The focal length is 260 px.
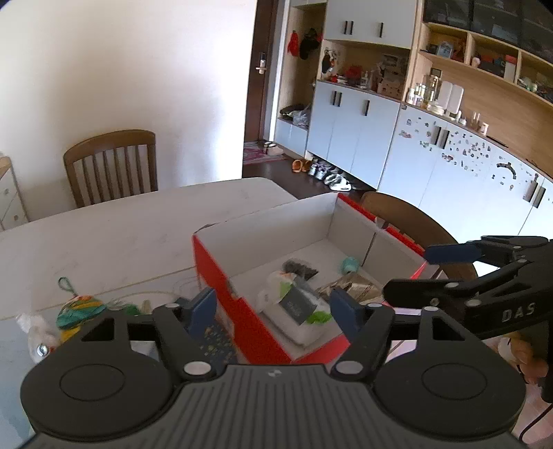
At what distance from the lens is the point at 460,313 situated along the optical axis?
97 millimetres

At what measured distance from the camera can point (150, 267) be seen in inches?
16.10

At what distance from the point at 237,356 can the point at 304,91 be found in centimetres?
324.4

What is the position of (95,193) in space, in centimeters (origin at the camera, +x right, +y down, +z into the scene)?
(-85.0, -17.3, 101.6)

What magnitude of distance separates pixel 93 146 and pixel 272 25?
265.7cm

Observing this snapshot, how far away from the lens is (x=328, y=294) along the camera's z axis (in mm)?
377

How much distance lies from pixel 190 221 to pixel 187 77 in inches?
35.78

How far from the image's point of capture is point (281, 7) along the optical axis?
2172 millimetres

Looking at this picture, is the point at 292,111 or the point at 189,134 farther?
the point at 292,111

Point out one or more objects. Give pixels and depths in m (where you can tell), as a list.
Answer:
- white wipes pack (297, 311): 0.327 m
- white bag (35, 335)
- dark packet (299, 268)
- white table (121, 235): 0.464 m
- brown foil packet (349, 287)
- wooden chair (111, 166): 1.016 m

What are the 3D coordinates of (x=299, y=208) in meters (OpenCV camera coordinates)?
(0.044, -0.036, 0.429)

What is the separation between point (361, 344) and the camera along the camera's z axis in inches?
2.77

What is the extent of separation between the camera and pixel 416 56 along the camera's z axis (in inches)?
55.41

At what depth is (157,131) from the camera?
111.2 centimetres

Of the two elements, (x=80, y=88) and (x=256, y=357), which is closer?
(x=256, y=357)

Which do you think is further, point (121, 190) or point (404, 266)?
point (121, 190)

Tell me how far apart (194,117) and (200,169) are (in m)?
0.301

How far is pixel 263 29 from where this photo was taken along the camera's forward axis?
7.760 feet
